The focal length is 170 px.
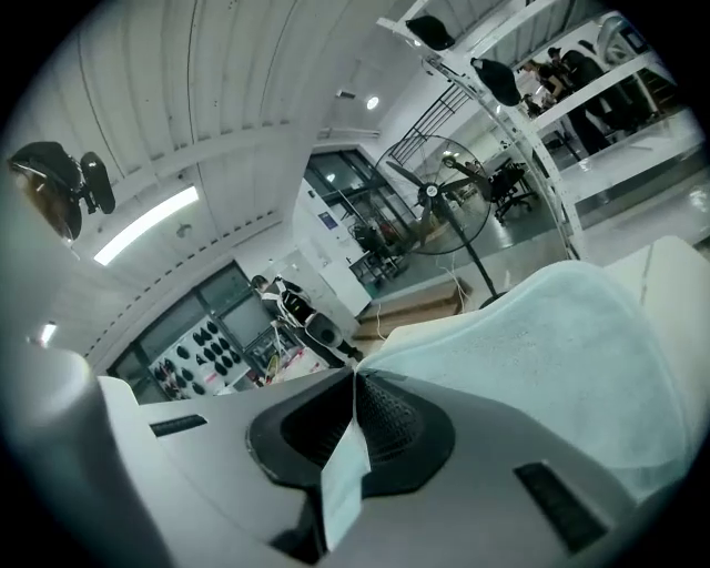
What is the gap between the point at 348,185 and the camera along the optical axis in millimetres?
4617

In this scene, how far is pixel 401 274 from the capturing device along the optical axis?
311.4 cm

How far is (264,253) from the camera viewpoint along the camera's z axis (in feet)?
9.247

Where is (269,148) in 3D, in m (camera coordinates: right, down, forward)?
(-1.093, -1.742, 1.605)

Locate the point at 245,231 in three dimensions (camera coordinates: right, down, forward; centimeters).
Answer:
(-201.5, -101.6, 265.6)

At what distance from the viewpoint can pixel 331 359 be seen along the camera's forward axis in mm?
1930

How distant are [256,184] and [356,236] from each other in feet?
7.777

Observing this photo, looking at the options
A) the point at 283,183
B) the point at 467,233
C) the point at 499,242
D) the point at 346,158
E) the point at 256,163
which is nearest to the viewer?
the point at 467,233

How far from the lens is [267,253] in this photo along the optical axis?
2838 millimetres

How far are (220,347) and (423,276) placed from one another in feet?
11.448

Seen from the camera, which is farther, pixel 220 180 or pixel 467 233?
pixel 220 180

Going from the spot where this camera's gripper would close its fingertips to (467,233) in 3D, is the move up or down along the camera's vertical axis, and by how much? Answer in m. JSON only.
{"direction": "up", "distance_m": 0.406}

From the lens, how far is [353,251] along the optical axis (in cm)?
367.3

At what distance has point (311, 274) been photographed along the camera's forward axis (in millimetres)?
2713

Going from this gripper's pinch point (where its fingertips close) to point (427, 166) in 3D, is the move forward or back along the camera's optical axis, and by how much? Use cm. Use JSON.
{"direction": "forward", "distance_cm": 79.4}

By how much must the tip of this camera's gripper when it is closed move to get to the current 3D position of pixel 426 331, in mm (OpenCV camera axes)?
(183, 58, 289)

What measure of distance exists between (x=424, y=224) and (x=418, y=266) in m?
1.875

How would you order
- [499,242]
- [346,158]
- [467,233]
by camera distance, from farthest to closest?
[346,158] → [499,242] → [467,233]

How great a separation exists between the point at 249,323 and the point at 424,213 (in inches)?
122.37

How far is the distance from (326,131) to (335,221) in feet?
10.517

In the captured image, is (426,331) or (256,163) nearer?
(426,331)

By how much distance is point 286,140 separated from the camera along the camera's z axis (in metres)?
1.670

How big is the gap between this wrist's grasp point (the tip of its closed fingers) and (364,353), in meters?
2.247

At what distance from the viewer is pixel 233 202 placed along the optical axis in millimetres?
1986

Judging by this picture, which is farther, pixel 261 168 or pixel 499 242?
pixel 261 168

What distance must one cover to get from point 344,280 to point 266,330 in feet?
5.499

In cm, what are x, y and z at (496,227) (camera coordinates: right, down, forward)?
(176.1, -74.3, 168.5)
